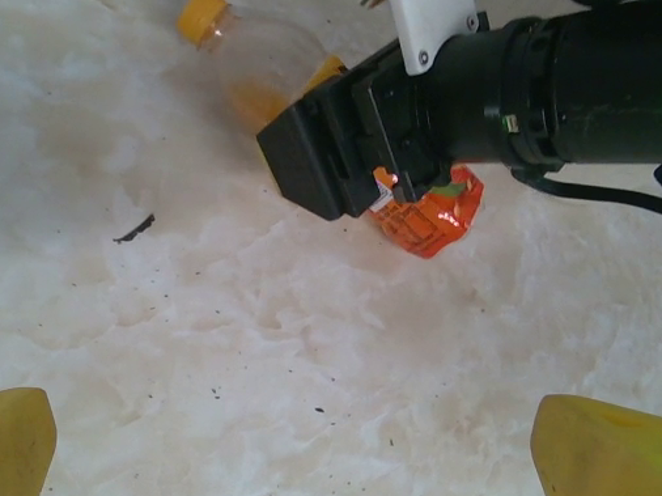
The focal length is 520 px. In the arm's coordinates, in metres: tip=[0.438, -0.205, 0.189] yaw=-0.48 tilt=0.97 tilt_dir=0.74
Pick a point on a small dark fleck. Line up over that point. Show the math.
Small dark fleck: pixel (135, 228)
Going straight down, the gripper lands at: (121, 443)
Gap right in the image ≈ -0.008 m, ignoring height (the point only appears right of the landing spot because of the viewpoint)
Gap up in the image ≈ 0.105 m
Image right, in the arm's axes = (cos(yaw), sin(yaw)) = (cos(-0.48), sin(-0.48)) = (0.887, -0.462)
Image up, in the arm's axes = (-sin(yaw), cos(yaw)) = (0.462, 0.887)
Move = gap right × image right + gap up × image up = -0.008 × (0.887, -0.462) + 0.105 × (0.462, 0.887) = (0.041, 0.097) m
Goal = tip + move = (0.438, -0.205) + (0.041, 0.097) = (0.479, -0.108) m
Distance to move = √(0.041² + 0.097²) = 0.105 m
Lined up already (within 0.02 m)? 0.105 ≥ 0.02, so no
